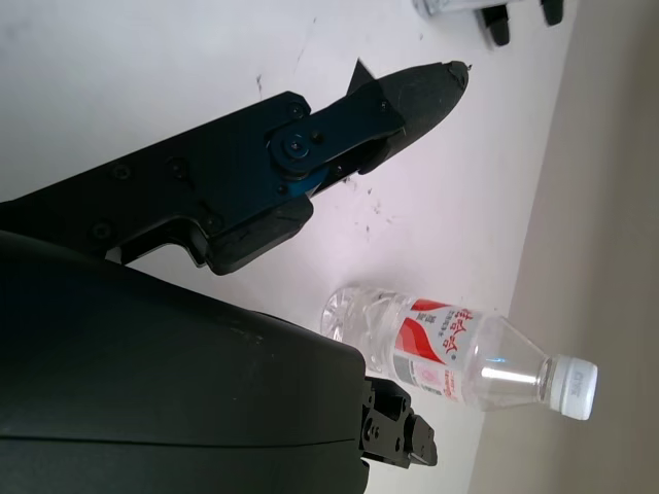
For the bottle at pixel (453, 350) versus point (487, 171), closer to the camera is the bottle at pixel (453, 350).
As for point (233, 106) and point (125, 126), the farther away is point (233, 106).
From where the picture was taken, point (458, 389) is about twenty-three centimetres away.
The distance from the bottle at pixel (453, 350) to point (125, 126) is twenty centimetres.
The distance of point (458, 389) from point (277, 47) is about twenty-two centimetres.
